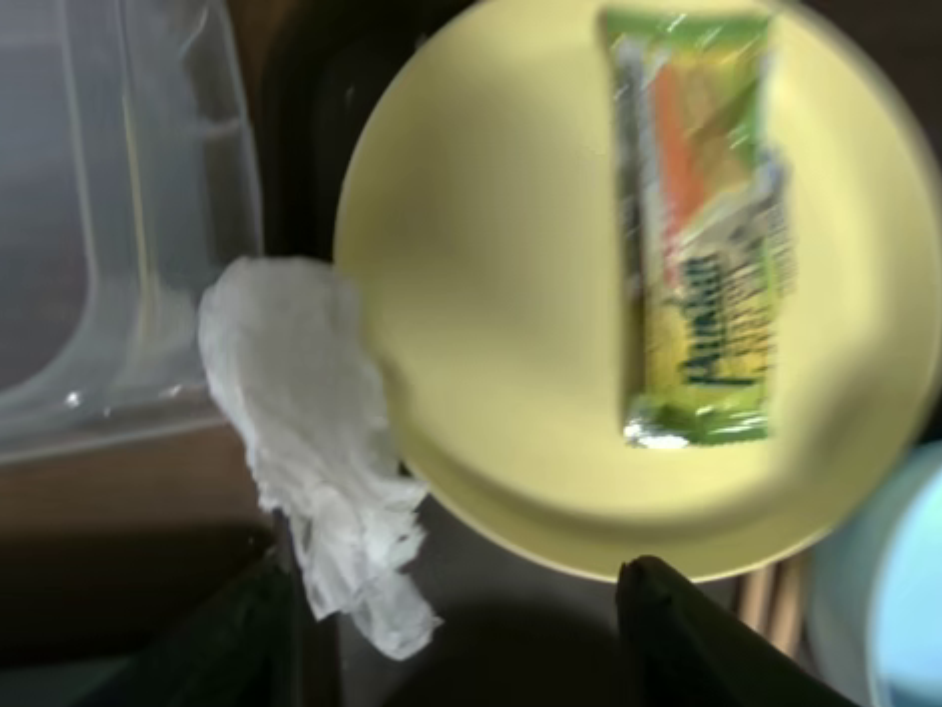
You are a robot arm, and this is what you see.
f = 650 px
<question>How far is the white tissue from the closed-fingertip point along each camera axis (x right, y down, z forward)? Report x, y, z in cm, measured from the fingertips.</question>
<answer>(-3.8, -2.9, 6.7)</answer>
